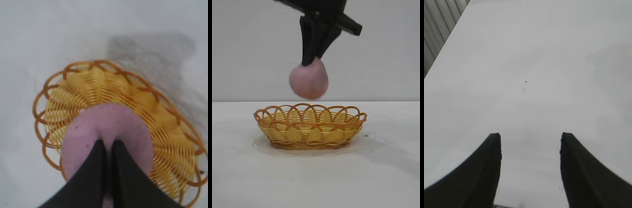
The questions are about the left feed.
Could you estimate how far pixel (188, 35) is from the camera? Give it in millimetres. 186 millimetres
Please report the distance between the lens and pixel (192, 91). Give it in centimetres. 19.5 centimetres
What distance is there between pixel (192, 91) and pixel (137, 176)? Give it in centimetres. 13.4 centimetres
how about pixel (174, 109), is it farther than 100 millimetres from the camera Yes
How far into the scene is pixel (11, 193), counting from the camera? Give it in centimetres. 27.8 centimetres
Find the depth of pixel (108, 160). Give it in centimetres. 10.3 centimetres
